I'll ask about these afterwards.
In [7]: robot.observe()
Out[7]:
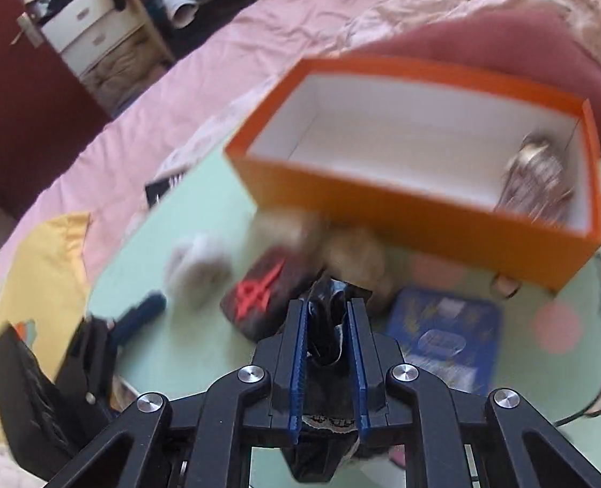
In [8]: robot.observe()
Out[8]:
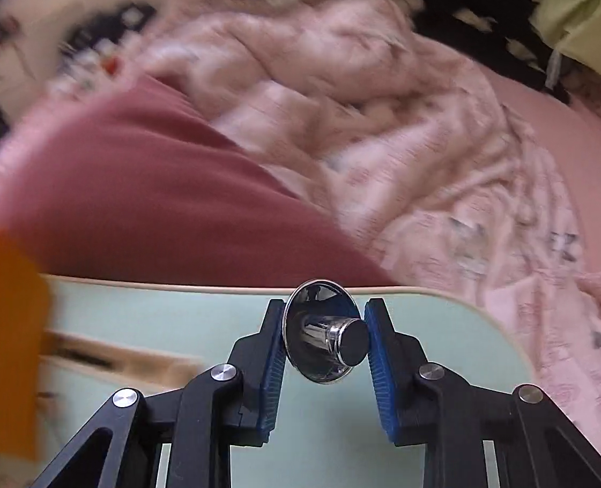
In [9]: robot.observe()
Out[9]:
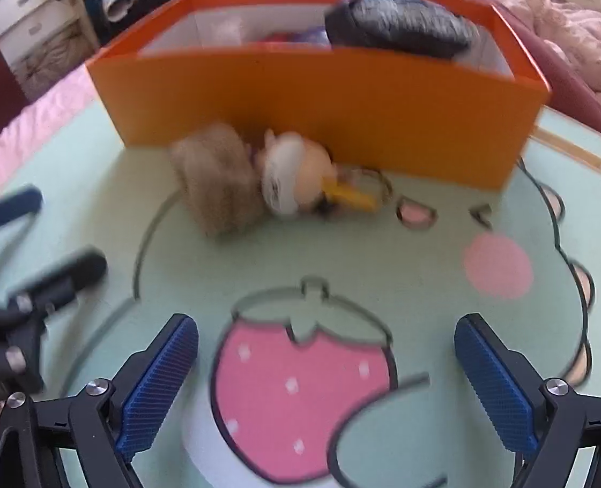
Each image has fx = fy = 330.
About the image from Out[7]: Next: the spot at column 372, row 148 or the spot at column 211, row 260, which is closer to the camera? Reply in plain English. Going with the spot at column 211, row 260.
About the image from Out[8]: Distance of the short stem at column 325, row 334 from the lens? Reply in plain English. Around 0.099 m.
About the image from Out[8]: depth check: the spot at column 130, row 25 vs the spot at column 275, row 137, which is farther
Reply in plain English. I think the spot at column 130, row 25.
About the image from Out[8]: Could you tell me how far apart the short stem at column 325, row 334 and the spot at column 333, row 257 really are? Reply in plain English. Somewhere around 0.110 m.
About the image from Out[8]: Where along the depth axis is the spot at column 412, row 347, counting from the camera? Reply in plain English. 0.086 m, roughly.
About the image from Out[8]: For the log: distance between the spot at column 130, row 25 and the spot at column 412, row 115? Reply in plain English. It comes to 1.046 m.
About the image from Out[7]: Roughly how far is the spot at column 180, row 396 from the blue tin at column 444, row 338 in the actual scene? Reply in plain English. ~0.172 m
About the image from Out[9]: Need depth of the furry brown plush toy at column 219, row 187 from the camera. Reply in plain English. 0.120 m, roughly.
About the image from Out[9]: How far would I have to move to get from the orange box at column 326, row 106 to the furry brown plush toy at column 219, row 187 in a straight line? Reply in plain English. The distance is about 0.057 m.
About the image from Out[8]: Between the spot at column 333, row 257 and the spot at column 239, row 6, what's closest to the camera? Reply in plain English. The nearer one is the spot at column 333, row 257.
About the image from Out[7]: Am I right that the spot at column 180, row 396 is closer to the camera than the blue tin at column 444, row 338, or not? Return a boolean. False
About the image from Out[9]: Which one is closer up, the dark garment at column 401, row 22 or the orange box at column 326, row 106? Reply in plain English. The dark garment, by the look of it.
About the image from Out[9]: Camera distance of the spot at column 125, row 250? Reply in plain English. 0.145 m or so.
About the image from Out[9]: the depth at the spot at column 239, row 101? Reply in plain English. Close to 0.137 m.
